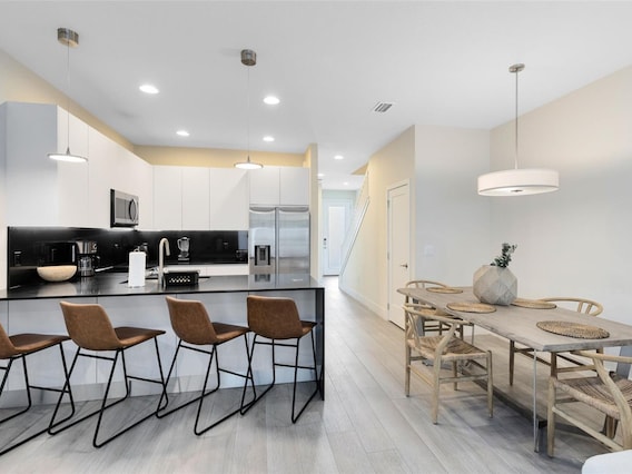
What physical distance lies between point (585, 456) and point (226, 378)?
2.66 m

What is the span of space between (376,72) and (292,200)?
2590 mm

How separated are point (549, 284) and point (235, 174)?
450cm

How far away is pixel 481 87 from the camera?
336cm

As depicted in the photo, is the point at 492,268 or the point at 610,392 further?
the point at 492,268

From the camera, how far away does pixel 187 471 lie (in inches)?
78.4

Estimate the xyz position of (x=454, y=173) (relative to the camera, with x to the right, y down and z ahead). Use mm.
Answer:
(1951, -899, 4630)

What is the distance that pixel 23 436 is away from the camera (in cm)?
235

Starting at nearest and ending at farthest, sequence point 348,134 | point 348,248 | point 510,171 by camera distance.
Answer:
1. point 510,171
2. point 348,134
3. point 348,248

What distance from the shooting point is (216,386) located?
300cm

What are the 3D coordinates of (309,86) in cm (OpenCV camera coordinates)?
(-6, -152, 338)

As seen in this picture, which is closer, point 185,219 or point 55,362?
point 55,362

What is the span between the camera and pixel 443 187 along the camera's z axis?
181 inches

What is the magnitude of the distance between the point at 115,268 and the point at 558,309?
16.1ft

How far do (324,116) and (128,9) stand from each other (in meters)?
2.36

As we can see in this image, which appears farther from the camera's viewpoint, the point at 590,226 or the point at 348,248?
the point at 348,248

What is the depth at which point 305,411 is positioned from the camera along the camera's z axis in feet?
8.62

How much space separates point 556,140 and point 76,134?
16.0 ft

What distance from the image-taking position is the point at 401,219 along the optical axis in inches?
198

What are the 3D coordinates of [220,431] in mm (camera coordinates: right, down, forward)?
(-663, 1363, 2385)

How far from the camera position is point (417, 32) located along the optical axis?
247 cm

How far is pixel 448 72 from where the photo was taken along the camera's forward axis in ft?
10.1

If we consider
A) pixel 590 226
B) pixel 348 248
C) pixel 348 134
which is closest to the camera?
pixel 590 226
